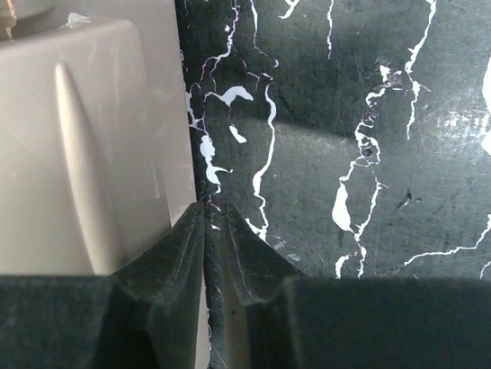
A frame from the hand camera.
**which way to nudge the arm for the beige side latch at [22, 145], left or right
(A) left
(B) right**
A

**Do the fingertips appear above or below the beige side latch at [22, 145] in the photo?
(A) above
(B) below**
B

